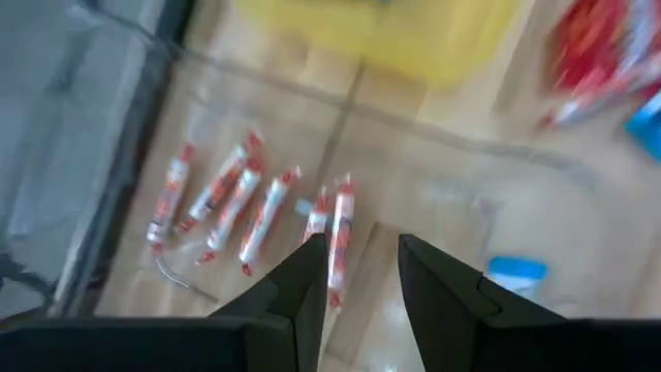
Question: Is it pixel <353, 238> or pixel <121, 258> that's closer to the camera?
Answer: Pixel <353, 238>.

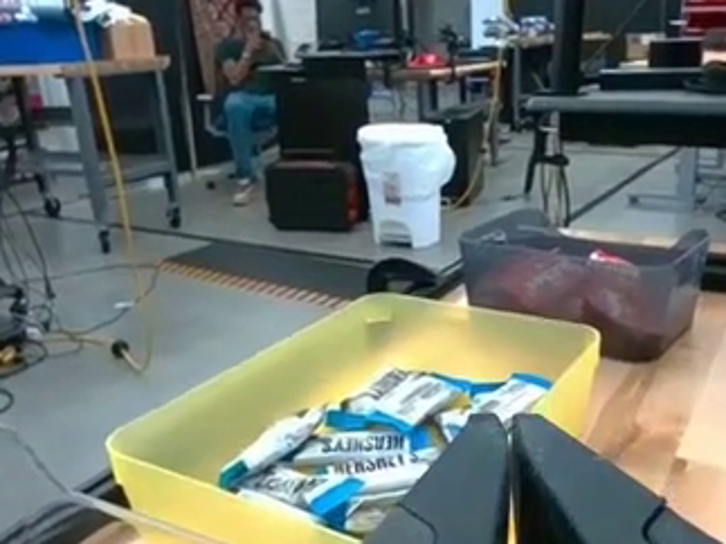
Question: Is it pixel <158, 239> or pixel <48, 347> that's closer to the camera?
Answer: Pixel <48, 347>.

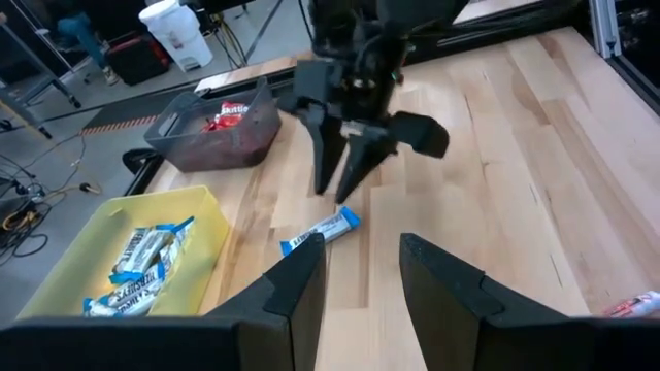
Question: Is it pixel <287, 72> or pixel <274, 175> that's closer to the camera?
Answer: Pixel <274, 175>.

